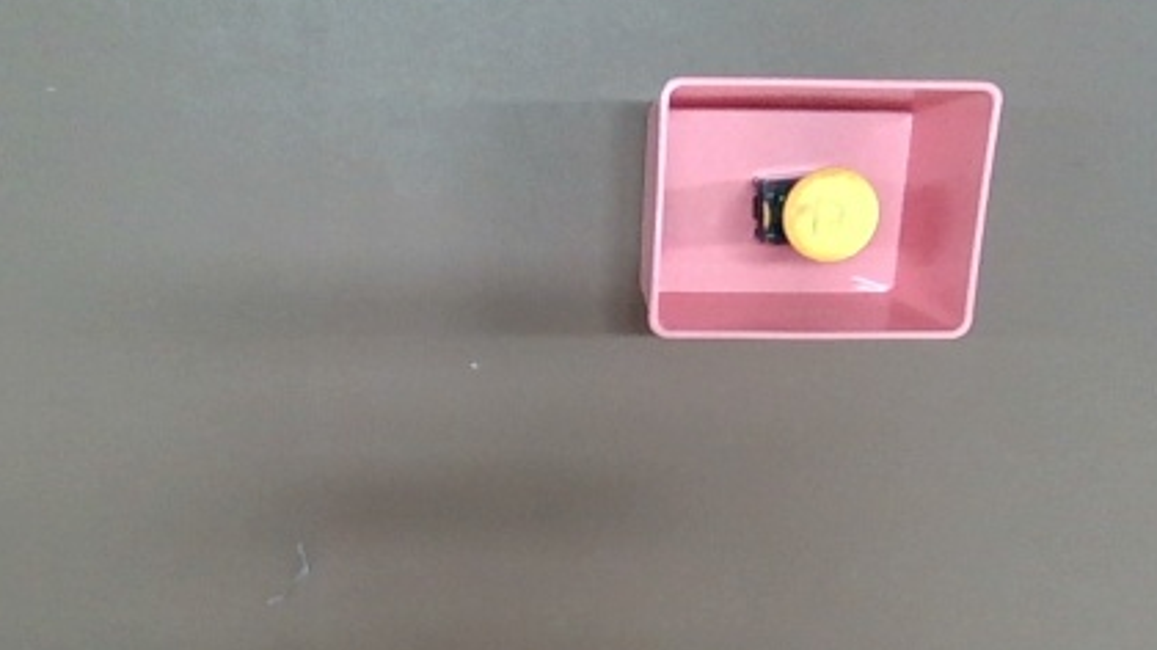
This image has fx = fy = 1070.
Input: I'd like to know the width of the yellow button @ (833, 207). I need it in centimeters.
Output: 3.9cm
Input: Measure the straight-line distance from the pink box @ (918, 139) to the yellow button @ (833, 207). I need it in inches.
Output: 4.0in
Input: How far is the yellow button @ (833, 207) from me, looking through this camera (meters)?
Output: 0.445m
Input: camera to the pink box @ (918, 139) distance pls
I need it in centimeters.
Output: 50.9cm
